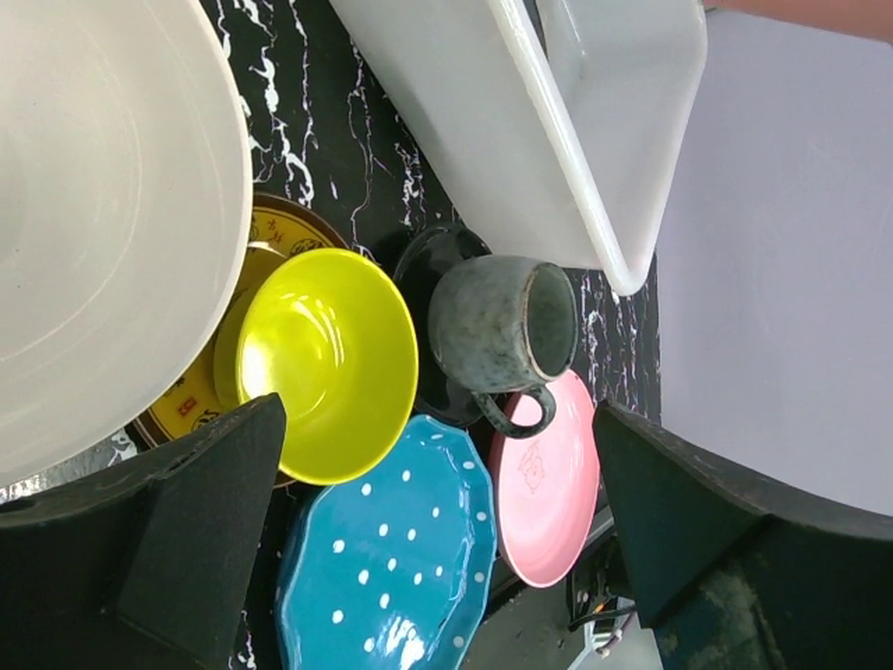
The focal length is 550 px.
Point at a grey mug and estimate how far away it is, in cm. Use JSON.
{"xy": [504, 328], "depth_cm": 33.3}
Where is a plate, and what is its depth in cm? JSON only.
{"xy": [392, 552], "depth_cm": 35.5}
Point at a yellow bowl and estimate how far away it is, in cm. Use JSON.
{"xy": [327, 335], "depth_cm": 30.6}
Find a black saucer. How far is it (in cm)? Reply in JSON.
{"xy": [441, 244], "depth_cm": 38.7}
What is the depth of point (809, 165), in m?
0.752
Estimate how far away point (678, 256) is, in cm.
86.0
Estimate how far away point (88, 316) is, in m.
0.175
